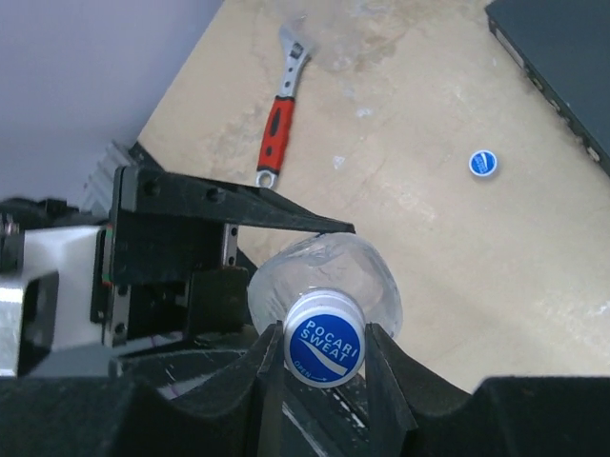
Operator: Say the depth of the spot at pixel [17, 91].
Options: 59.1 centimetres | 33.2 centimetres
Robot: 59.1 centimetres
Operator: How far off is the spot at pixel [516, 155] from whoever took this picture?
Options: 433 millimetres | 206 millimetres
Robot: 433 millimetres
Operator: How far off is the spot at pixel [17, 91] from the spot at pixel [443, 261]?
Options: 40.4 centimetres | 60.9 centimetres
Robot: 60.9 centimetres
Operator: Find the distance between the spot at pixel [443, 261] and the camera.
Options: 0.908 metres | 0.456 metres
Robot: 0.456 metres
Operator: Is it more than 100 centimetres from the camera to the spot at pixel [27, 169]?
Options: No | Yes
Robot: No
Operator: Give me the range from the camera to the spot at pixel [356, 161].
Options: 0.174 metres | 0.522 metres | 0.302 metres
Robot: 0.522 metres
